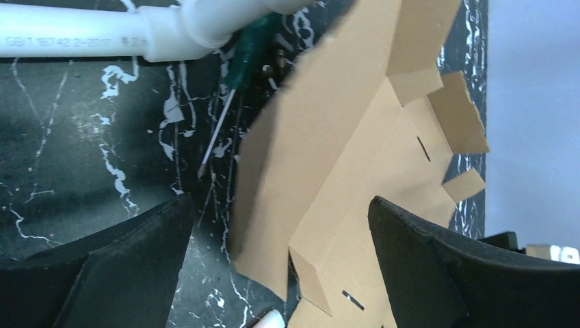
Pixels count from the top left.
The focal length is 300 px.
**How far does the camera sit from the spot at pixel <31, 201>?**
17.2 centimeters

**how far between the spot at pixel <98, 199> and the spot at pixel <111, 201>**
0.8 centimeters

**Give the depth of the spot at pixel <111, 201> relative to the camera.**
19.8 centimeters

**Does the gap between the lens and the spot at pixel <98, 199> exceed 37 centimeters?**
No

